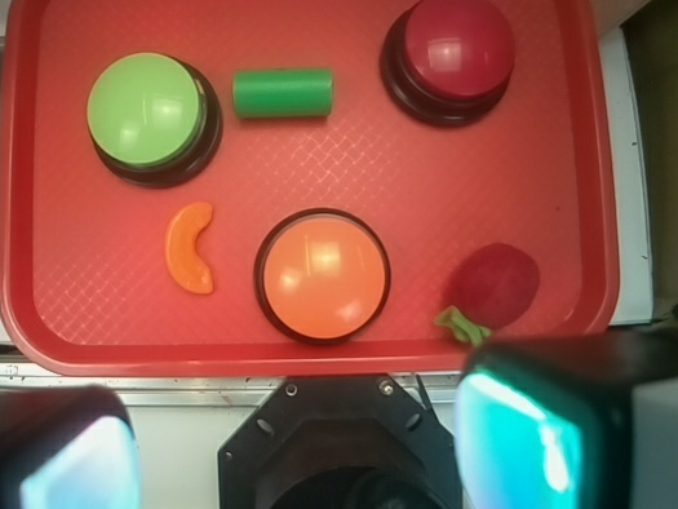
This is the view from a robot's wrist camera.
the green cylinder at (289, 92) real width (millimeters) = 29
